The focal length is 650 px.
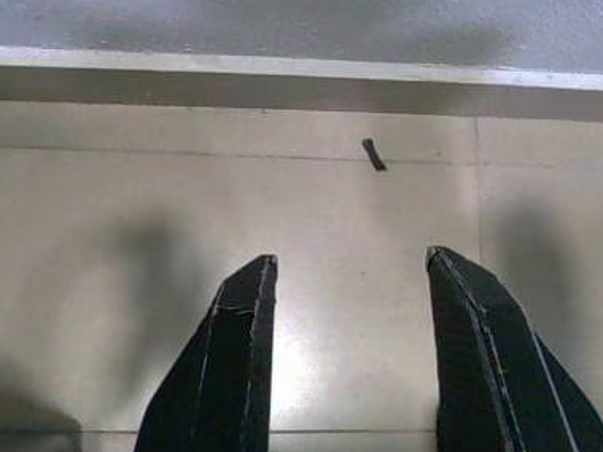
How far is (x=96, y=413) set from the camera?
644 millimetres

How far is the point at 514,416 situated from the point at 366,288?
629mm

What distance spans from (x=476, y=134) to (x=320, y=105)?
18.6 cm

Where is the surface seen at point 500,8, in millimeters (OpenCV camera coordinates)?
(157, -173, 512)

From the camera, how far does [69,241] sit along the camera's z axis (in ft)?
2.185

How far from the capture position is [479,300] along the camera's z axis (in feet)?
0.296

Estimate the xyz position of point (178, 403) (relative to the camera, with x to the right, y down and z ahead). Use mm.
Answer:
(-15, 21, 79)

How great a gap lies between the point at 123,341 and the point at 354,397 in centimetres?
24.4

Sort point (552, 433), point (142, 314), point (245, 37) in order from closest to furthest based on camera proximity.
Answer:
point (552, 433), point (245, 37), point (142, 314)

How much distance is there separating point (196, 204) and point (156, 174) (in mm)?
54

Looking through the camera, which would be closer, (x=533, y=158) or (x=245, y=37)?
(x=245, y=37)

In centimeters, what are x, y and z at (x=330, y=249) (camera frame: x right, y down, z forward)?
(3.0, 2.4, 70.1)

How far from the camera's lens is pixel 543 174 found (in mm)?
753

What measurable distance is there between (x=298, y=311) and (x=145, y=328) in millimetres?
159

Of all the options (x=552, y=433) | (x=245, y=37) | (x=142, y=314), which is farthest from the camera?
(x=142, y=314)

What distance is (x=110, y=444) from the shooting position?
64.1 cm

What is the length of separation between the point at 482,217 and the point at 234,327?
0.680m

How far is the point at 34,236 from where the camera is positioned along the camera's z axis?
2.173ft

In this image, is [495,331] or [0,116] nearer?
[495,331]

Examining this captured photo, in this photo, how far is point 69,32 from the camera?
0.543m

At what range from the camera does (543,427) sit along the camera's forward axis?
7.4cm

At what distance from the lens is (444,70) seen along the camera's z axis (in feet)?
2.066

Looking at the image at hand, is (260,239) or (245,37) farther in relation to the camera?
(260,239)
